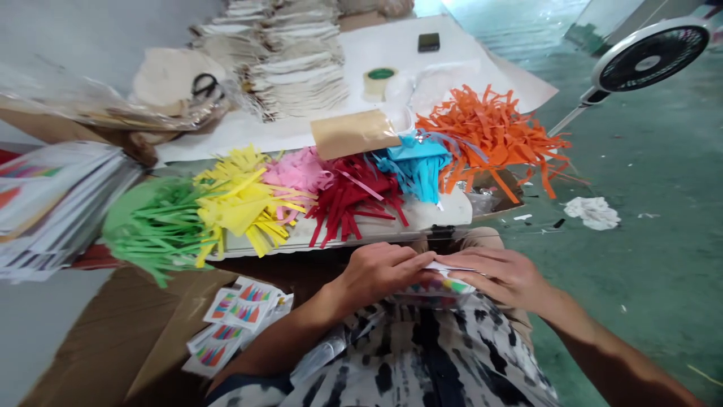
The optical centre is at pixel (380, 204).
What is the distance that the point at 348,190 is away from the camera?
0.357m

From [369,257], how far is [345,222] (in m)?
0.147

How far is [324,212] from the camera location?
0.360 m

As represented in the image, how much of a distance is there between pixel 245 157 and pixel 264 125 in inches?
6.53

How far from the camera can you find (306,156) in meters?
0.433

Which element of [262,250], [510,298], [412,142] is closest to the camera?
[510,298]

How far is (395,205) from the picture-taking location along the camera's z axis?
0.352 meters

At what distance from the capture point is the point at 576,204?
0.312m

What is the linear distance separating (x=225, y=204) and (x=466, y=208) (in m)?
0.478

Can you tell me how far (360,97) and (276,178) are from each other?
430 mm

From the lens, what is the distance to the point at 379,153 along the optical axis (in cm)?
37.6

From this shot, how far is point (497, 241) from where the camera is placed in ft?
1.970

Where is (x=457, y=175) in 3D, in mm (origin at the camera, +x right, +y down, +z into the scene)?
(160, -81, 368)

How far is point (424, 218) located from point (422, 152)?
18.1cm

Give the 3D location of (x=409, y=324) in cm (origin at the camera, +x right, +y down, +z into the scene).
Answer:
(6.0, 31.8, 35.7)

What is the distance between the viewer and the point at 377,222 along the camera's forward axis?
1.153 ft

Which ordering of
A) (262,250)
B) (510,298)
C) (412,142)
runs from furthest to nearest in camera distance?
1. (412,142)
2. (262,250)
3. (510,298)

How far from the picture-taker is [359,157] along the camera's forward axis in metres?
0.373

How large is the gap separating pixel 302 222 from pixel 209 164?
1.237 feet

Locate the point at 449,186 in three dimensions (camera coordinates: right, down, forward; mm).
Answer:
(141, -49, 360)

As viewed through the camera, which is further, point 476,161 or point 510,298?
point 476,161

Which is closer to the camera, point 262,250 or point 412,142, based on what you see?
point 262,250

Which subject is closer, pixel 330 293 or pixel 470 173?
pixel 330 293
